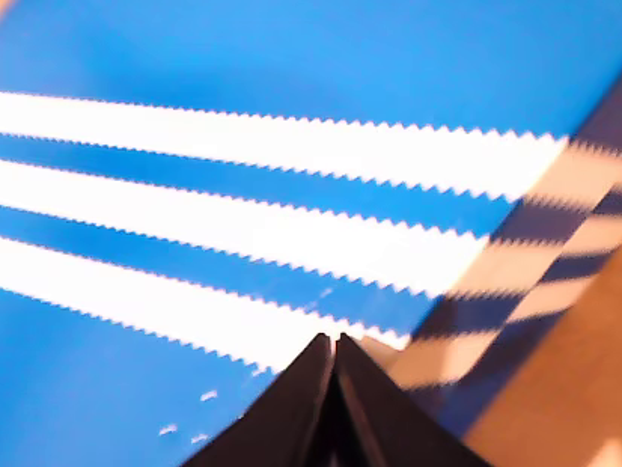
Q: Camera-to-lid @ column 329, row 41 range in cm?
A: about 17.5 cm
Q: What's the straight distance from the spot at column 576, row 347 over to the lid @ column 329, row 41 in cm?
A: about 13.6 cm
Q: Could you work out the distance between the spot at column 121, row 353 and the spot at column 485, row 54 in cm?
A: about 11.1 cm
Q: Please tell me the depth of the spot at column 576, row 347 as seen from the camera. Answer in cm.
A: about 23.4 cm
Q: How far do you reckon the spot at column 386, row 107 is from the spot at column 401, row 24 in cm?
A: about 2.3 cm
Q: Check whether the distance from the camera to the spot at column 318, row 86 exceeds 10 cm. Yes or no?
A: yes
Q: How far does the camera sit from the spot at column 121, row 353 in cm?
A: about 16.8 cm
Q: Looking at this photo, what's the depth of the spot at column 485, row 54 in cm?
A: about 15.4 cm
